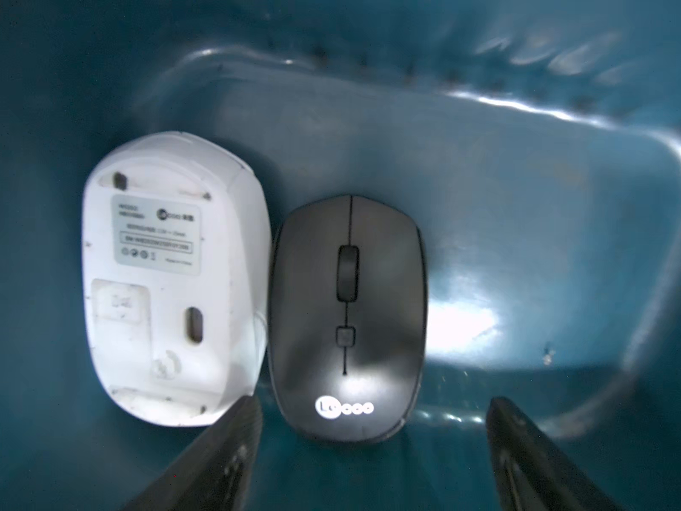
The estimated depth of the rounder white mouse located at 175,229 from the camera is 8.0 centimetres.
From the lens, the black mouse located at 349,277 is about 9.1 centimetres away.
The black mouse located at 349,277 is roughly 5.2 centimetres across.
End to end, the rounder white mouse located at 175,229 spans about 8.6 centimetres.
